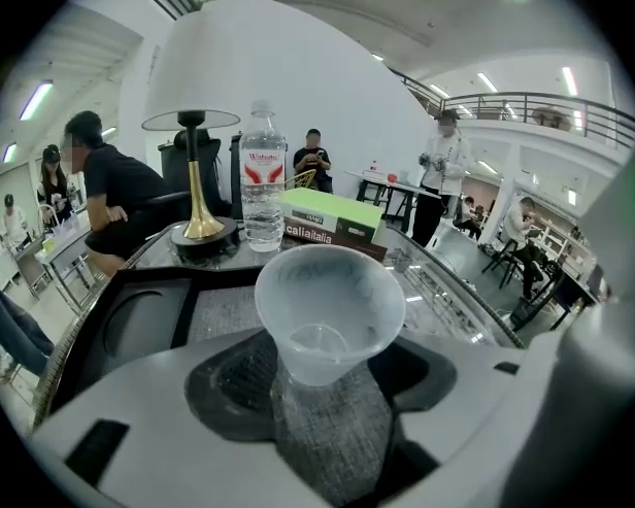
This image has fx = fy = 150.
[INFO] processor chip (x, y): No processor chip in view
